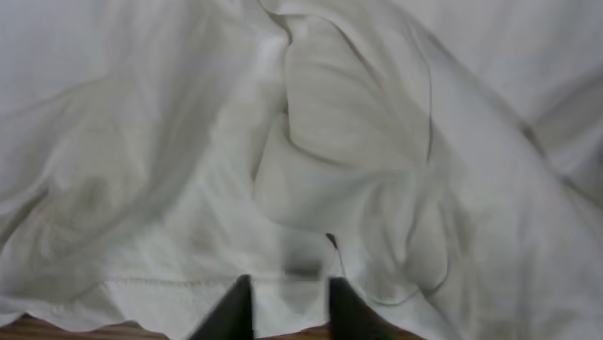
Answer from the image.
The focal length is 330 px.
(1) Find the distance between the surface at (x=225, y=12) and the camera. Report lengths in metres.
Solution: 0.112 meters.
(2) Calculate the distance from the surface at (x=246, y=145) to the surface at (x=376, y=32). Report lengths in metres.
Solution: 0.058 meters.
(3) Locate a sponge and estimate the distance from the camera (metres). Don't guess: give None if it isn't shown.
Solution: None
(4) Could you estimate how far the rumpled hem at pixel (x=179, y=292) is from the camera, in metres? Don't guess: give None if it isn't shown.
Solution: 0.135 meters.
